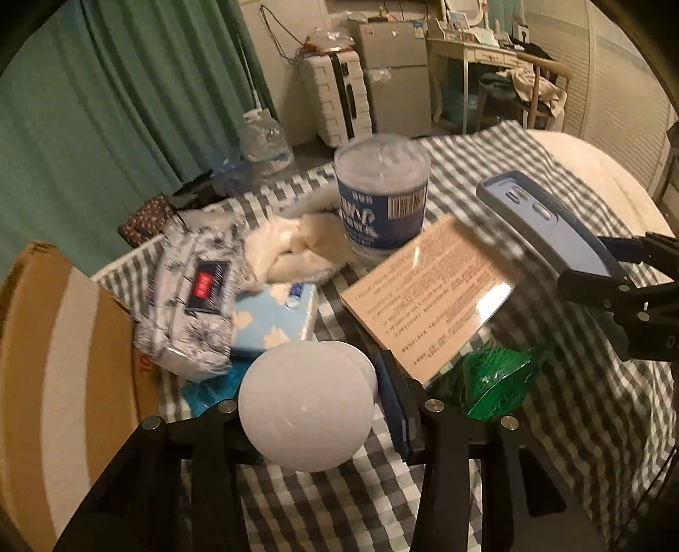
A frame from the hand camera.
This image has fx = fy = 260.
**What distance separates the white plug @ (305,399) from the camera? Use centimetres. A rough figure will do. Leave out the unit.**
7

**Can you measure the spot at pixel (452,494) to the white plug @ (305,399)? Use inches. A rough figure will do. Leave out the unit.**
2

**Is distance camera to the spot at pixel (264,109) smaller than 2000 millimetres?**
Yes

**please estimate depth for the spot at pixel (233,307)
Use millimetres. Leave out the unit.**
153

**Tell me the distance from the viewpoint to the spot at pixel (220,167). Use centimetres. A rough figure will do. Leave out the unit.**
126

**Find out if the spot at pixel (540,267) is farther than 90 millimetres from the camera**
Yes

